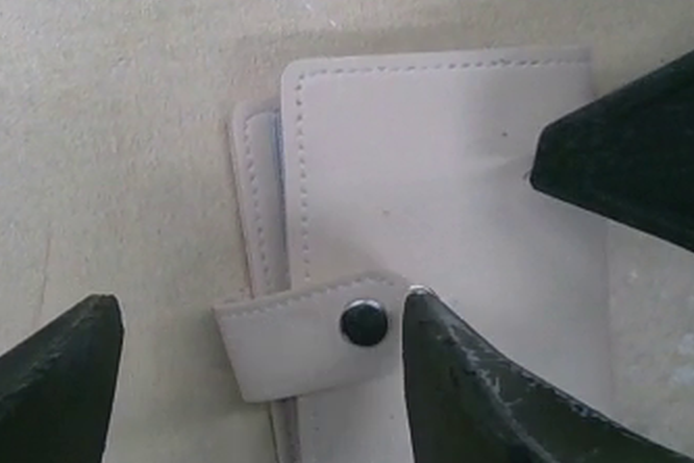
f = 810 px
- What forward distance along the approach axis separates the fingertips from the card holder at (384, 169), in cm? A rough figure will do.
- 4 centimetres ahead.
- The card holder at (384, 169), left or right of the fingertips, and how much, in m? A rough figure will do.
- Maybe 0.03 metres right.
